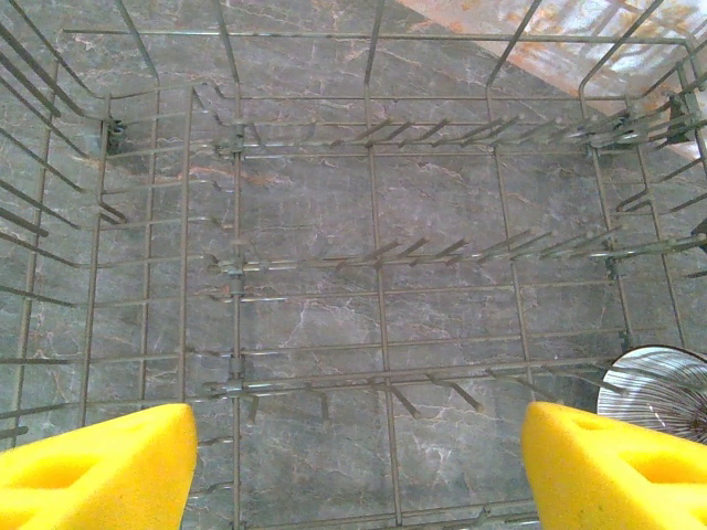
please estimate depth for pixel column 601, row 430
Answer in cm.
About 7.6 cm
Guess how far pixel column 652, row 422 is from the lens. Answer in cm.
About 31.3 cm
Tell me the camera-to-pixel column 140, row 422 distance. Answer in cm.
About 8.1 cm
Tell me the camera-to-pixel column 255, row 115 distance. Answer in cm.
About 40.0 cm
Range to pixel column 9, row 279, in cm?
About 34.1 cm
